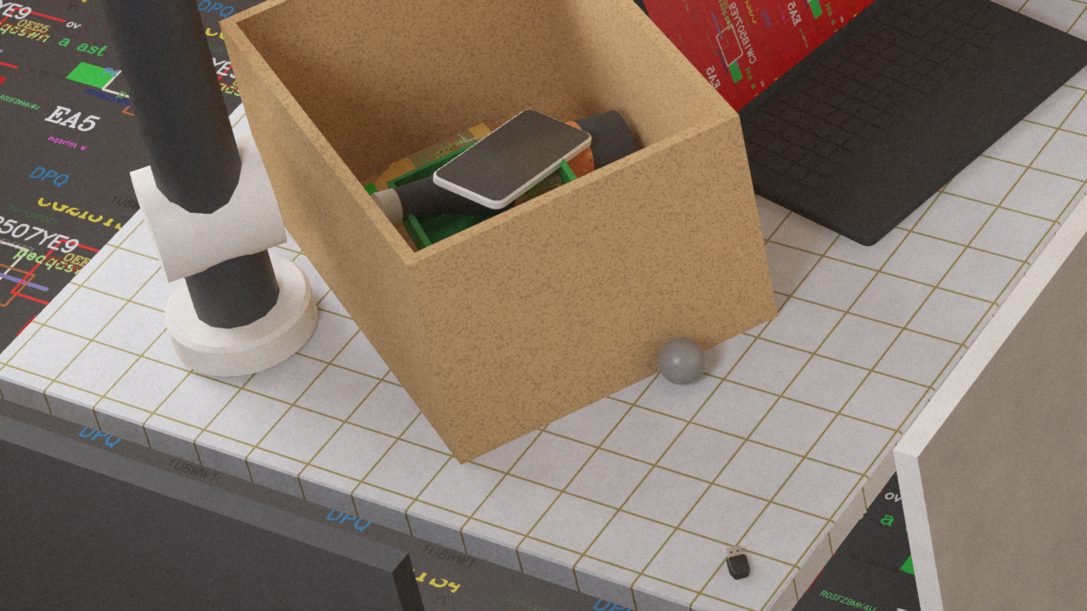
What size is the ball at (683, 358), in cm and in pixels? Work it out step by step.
Actual size ≈ 3.9 cm
Opposite edges: (665, 377), (698, 344)
Apparent size = √((698 − 665)² + (377 − 344)²) = 47 px
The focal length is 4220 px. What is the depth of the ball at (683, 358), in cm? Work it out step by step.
Depth = focal length × actual size ÷ apparent size = 4220 × 3.9 ÷ 47 = 350.2 cm
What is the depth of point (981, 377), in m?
3.06
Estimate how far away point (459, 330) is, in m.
3.40
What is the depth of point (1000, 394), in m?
3.10
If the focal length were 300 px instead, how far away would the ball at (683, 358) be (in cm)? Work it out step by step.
Depth = focal length × actual size ÷ apparent size = 300 × 3.9 ÷ 47 = 24.9 cm
